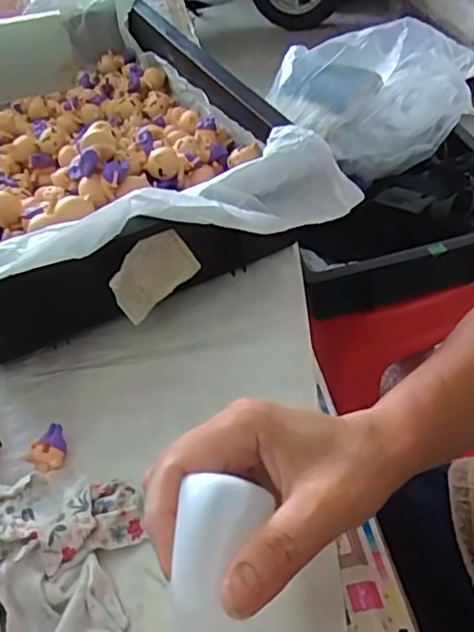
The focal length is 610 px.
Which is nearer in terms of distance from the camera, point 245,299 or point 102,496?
point 102,496

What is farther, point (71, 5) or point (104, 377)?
point (71, 5)

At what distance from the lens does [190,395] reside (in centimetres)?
42.7

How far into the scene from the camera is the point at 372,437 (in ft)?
0.949

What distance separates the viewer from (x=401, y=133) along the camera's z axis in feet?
2.665

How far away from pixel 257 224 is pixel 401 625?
0.248 m

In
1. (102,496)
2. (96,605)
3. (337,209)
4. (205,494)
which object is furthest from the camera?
(337,209)

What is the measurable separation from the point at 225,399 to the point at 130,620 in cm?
14.7

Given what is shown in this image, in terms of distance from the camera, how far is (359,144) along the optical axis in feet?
2.640

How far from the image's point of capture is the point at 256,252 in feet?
1.651

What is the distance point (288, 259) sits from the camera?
51.4 centimetres

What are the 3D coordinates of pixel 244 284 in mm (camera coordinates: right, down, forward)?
(6, -26, 497)

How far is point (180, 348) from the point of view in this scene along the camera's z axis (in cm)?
45.8

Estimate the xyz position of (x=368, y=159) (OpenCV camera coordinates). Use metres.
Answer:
(0.176, -0.210, 0.817)

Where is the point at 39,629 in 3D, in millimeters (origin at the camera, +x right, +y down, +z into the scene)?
(-106, 168, 334)

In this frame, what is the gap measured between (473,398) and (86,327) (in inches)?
11.15

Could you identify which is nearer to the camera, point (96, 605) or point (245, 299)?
point (96, 605)

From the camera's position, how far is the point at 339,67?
2.602 feet

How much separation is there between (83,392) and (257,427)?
20.9 cm

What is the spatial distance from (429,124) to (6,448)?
2.194 ft

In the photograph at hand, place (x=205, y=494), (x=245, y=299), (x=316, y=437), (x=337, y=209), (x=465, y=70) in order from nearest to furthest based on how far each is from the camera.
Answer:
(x=205, y=494) < (x=316, y=437) < (x=337, y=209) < (x=245, y=299) < (x=465, y=70)

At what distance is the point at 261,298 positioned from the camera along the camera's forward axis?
485 mm

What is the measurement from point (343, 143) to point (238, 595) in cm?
67.0
